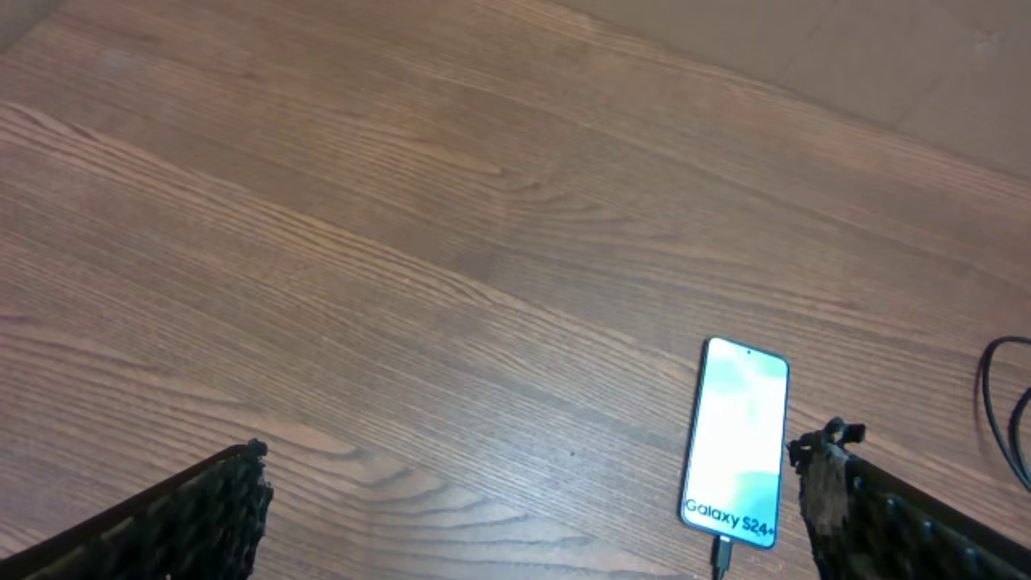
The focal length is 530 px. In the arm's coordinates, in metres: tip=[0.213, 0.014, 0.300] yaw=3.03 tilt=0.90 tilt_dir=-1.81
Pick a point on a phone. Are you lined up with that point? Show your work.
Phone: pixel (735, 456)
Going straight down, the gripper lands at: (442, 517)
Error right in the picture ≈ 0.229 m
Error up in the picture ≈ 0.047 m
Picture right, in the arm's axes = (cos(yaw), sin(yaw)) = (cos(3.03), sin(3.03)) = (-0.994, 0.111)
Picture up, in the arm's axes = (-sin(yaw), cos(yaw)) = (-0.111, -0.994)
Move = error right × picture right + error up × picture up = 0.229 × (-0.994, 0.111) + 0.047 × (-0.111, -0.994) = (-0.233, -0.021) m
New position = tip + move = (0.213, 0.014) + (-0.233, -0.021) = (-0.020, -0.007) m
Length of the move = √((-0.233)² + (-0.021)²) = 0.234 m
Lined up (within 0.02 m)? 0.234 ≥ 0.02, so no
